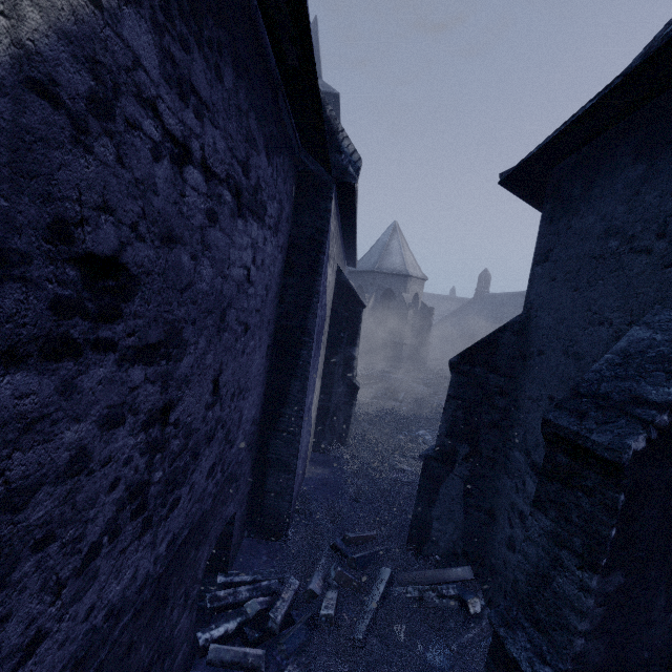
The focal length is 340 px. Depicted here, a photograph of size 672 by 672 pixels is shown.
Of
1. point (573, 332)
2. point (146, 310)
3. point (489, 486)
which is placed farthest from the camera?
point (489, 486)

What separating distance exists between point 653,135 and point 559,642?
15.7 ft

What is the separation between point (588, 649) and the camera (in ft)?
8.34

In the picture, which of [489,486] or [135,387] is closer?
[135,387]

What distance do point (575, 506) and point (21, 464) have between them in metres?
3.49

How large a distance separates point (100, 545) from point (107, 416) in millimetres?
770

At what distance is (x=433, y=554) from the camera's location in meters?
6.11

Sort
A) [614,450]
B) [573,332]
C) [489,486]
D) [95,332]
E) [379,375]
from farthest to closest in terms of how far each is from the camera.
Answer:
[379,375] > [489,486] > [573,332] > [614,450] > [95,332]

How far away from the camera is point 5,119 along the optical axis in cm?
111

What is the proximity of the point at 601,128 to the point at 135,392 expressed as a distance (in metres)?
5.66

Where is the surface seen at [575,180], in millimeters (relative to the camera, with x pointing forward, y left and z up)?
(4680, -3342, 2172)

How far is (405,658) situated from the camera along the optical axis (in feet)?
14.0

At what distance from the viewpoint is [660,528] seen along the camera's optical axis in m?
2.54

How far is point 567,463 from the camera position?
9.03ft

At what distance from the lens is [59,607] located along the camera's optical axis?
166cm

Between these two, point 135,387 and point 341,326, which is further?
point 341,326

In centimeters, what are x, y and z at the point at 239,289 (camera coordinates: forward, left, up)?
(366, 105, 51)

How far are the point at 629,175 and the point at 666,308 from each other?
1676 mm

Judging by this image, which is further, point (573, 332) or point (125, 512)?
point (573, 332)

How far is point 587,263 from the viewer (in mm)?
4199

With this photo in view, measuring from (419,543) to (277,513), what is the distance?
2740 mm

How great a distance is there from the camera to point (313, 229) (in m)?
5.97

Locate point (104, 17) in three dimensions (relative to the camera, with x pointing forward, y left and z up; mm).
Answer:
(1436, 989, 1362)
